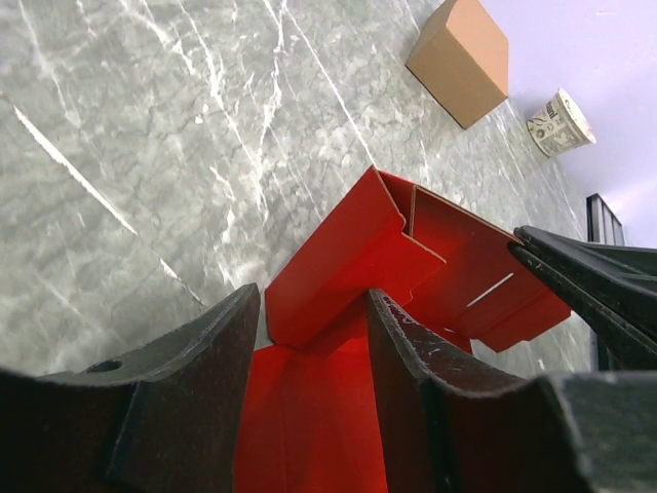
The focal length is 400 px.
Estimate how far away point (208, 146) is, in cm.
20.1
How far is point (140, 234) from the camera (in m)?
0.161
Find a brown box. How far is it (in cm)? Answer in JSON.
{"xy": [459, 57], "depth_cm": 37.2}
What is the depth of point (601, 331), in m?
0.147
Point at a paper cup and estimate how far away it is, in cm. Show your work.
Location: (559, 128)
Edges: (544, 106), (572, 148)
Size in the image = sqrt((572 - 544)**2 + (148 - 106)**2) = 50 px
True size ~ 7.0 cm
Depth = focal length * true size / size in the image = 400 * 7.0 / 50 = 56.0 cm
